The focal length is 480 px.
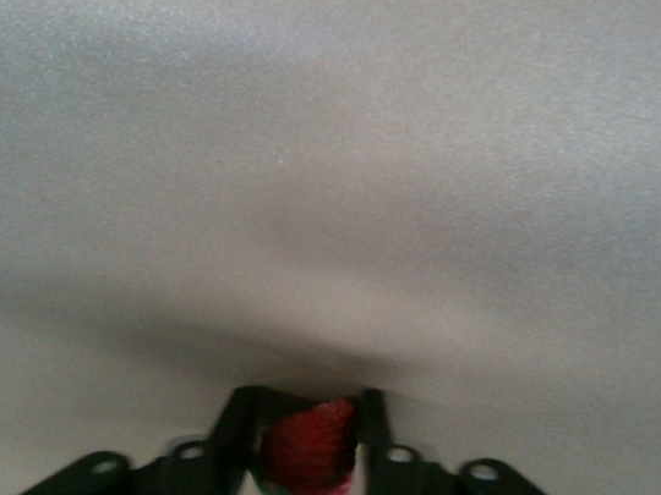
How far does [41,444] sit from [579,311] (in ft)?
0.58

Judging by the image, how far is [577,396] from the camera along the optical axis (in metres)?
0.14

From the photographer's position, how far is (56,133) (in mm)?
132

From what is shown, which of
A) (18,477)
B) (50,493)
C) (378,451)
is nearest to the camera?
(50,493)

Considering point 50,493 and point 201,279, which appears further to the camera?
point 201,279

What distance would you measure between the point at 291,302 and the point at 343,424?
0.04 metres

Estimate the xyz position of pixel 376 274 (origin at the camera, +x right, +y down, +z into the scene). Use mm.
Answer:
(13, 8, 136)

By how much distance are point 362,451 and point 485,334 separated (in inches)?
1.98

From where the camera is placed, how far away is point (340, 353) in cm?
14.4

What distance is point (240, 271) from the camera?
0.14m

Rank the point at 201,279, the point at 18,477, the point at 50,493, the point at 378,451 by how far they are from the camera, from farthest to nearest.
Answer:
the point at 18,477, the point at 201,279, the point at 378,451, the point at 50,493

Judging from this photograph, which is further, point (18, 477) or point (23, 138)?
point (18, 477)

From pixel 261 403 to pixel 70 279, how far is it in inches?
2.75

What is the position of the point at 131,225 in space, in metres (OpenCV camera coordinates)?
(-0.057, -0.006, 0.137)

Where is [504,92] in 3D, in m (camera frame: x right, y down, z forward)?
(0.045, -0.040, 0.122)

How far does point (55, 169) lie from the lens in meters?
0.13

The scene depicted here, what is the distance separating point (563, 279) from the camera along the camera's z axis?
0.438ft

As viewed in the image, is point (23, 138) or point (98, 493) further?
point (23, 138)

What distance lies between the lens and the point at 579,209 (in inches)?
5.05

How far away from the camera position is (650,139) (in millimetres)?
123

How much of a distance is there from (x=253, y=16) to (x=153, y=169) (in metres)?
0.05

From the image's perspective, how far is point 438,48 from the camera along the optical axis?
0.12 meters
